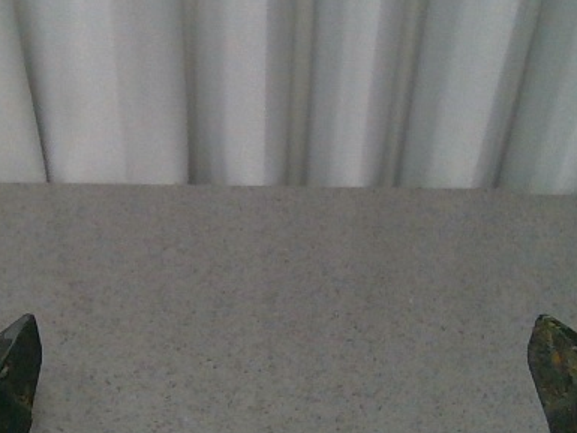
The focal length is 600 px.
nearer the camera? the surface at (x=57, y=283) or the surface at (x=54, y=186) the surface at (x=57, y=283)
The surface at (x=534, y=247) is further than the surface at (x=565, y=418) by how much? 548 millimetres
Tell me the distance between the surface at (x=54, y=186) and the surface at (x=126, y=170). 91 millimetres
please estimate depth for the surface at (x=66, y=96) 650 millimetres
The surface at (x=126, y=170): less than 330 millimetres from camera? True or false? false
